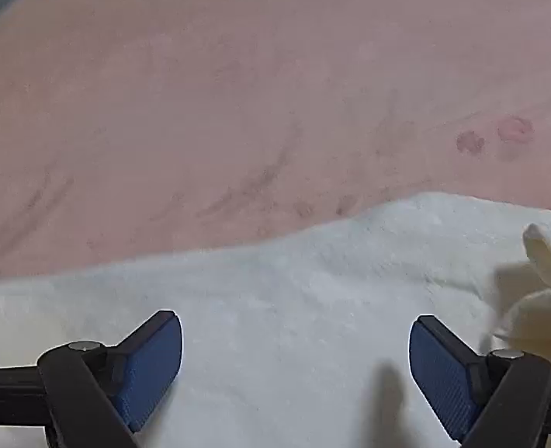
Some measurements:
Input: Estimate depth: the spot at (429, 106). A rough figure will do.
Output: Roughly 12 in from the viewpoint.
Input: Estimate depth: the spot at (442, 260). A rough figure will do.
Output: Roughly 8 in from the viewpoint.
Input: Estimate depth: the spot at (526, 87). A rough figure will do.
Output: Roughly 13 in from the viewpoint.
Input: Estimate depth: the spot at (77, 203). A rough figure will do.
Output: Roughly 11 in from the viewpoint.
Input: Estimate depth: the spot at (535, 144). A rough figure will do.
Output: Roughly 11 in from the viewpoint.
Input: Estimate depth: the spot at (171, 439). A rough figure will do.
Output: Roughly 7 in from the viewpoint.
